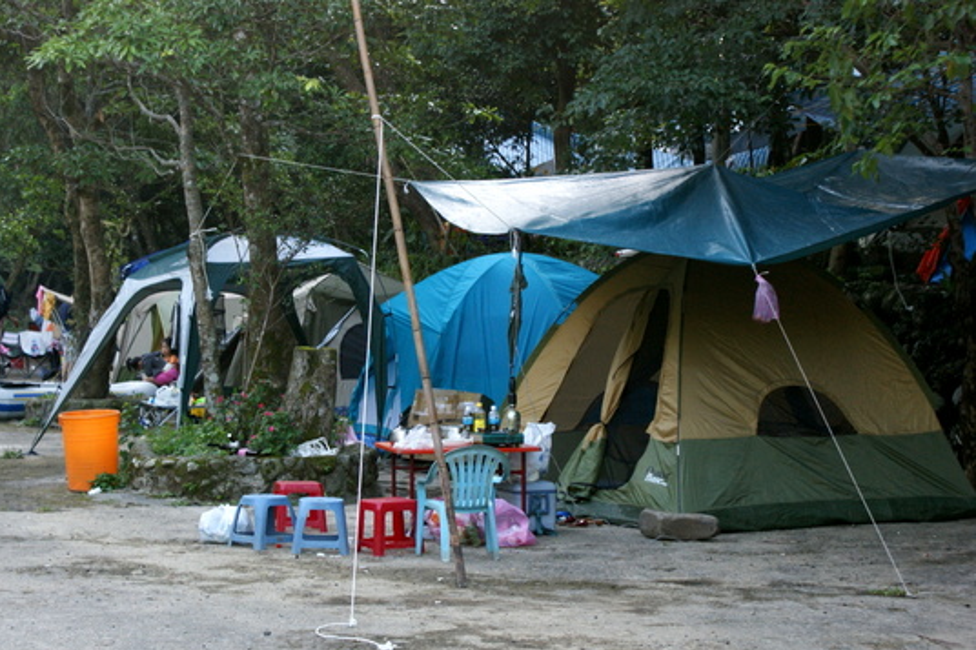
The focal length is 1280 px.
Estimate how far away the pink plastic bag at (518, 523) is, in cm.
932.8
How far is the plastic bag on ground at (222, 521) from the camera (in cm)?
916.4
